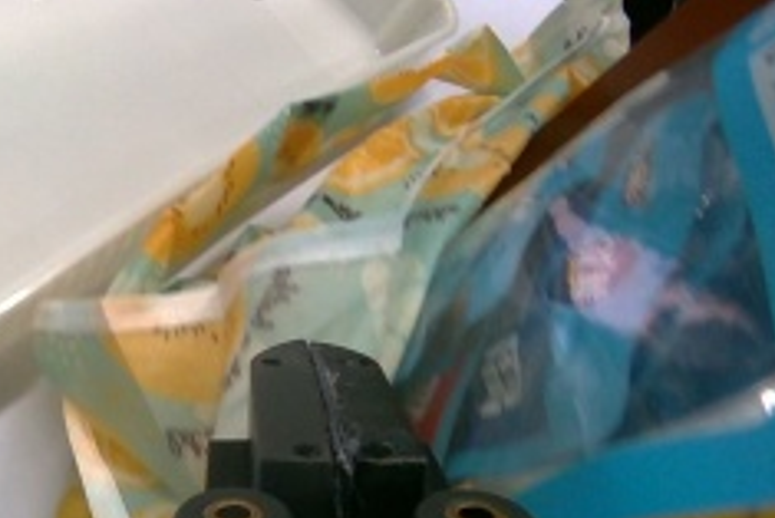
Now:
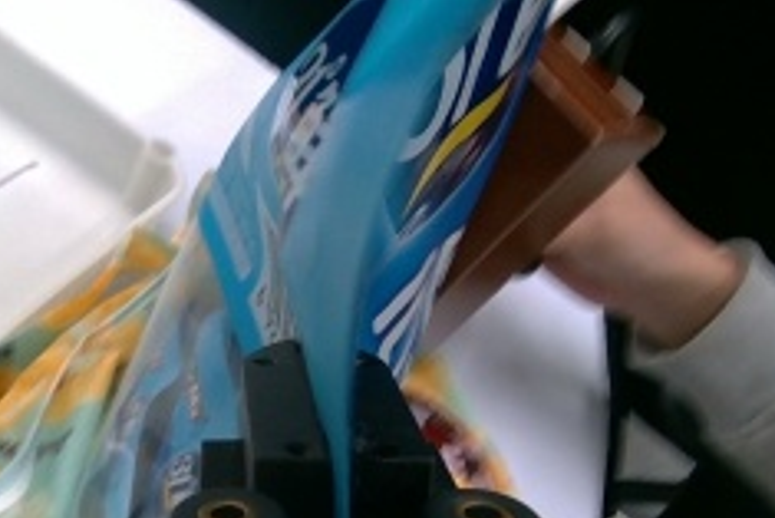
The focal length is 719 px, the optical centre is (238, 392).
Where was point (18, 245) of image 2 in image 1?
[277, 51]
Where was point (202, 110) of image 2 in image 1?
out of view
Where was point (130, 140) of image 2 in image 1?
out of view
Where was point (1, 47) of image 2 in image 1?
out of view
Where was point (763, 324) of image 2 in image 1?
out of view
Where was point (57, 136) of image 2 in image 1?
out of view
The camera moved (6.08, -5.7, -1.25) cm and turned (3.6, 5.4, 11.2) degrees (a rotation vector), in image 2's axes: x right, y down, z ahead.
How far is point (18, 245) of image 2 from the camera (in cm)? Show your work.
Same point in image 1: (277, 51)
Lens distortion: small
With the camera's turn undone = (277, 51) rotated by (-3.6, -5.4, -11.2) degrees = (148, 109)
Disparity in y = 109 - 245 = -136 px
Pixels from centre = 109 - 392 = -283 px
Depth = (focal length · move down - pixels from centre · move ahead) / disparity = (719 · (-5.7) - (-283) · (-1.25)) / (-136) = (-4098.3 - 353.75) / (-136) = -4452.05 / (-136) = 32.7 cm
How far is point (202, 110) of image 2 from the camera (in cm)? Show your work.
Same point in image 1: out of view, so can't triangulate
Depth ≈ 45.2 cm
